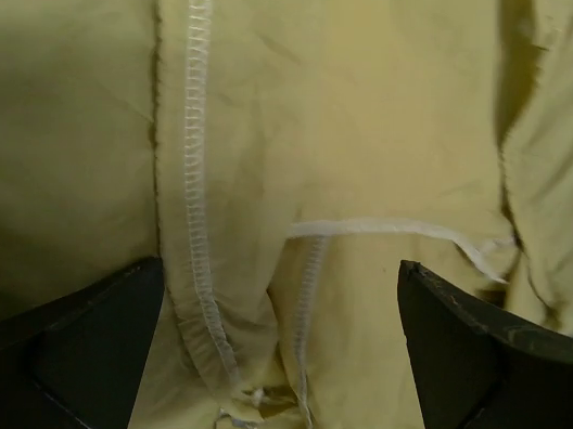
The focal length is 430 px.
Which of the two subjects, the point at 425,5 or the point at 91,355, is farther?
the point at 425,5

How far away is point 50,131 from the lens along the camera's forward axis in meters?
0.122

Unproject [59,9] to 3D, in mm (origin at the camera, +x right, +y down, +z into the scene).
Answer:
(-60, -54, 113)

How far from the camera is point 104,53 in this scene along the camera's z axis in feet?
0.397

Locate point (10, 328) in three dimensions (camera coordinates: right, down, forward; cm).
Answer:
(-5.6, 2.3, 8.5)

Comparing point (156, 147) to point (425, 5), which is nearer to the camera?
point (156, 147)

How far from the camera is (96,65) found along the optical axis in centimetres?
12.1

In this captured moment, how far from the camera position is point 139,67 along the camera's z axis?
0.126m

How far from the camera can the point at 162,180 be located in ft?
0.451

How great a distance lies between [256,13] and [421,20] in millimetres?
77

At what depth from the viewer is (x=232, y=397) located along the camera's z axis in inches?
7.10

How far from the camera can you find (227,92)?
0.447ft

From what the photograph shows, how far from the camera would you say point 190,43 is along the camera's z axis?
126 millimetres

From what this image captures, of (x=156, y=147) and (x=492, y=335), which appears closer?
(x=492, y=335)

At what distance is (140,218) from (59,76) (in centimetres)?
4.8

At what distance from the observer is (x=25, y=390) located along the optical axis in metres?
0.076

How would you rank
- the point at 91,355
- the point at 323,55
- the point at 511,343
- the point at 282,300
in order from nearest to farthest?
1. the point at 511,343
2. the point at 91,355
3. the point at 323,55
4. the point at 282,300

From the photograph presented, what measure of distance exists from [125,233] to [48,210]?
0.024m

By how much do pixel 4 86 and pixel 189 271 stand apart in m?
0.078

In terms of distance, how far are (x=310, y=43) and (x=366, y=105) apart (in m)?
0.040

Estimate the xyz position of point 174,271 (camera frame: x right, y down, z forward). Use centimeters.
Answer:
(-4.0, 2.0, 15.2)

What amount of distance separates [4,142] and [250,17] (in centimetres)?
7.8

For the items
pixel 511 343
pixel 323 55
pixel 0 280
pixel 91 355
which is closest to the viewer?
pixel 511 343
